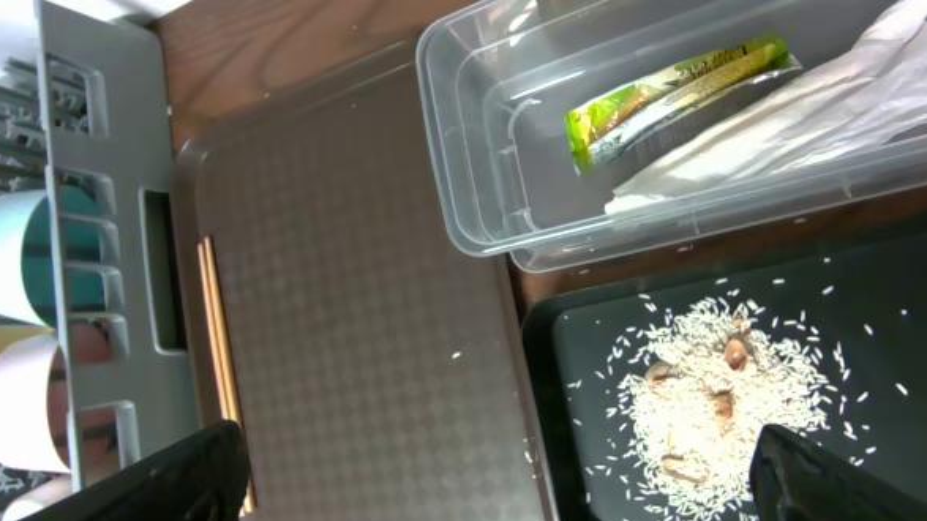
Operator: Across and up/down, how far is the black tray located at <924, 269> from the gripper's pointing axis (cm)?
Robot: 23.4 to the right, 3.7 down
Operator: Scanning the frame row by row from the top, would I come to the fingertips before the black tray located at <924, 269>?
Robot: no
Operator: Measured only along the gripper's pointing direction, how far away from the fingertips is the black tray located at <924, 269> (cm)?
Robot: 18.5
